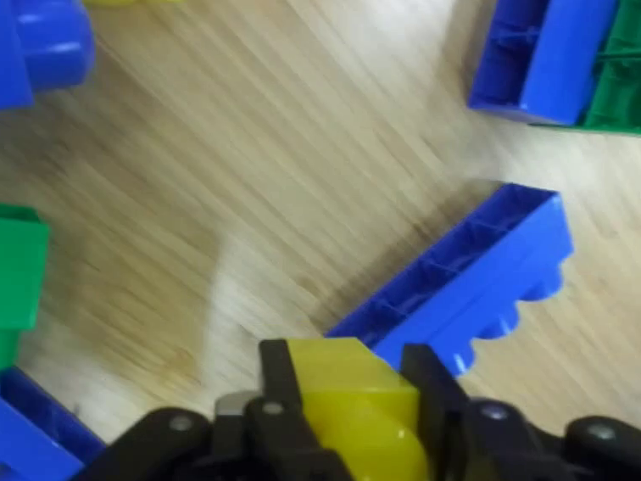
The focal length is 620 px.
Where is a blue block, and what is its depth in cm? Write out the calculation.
Location: (533, 86)
Edge pixels: (487, 38), (592, 67)
Apparent size = sqrt((592 - 487)^2 + (67 - 38)^2) = 109 px
Real size: about 4.7 cm
Distance = focal length * real size / apparent size = 620 * 4.7 / 109 = 26.7 cm
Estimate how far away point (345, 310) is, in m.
0.302
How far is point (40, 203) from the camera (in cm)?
22.8
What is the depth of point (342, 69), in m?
0.260
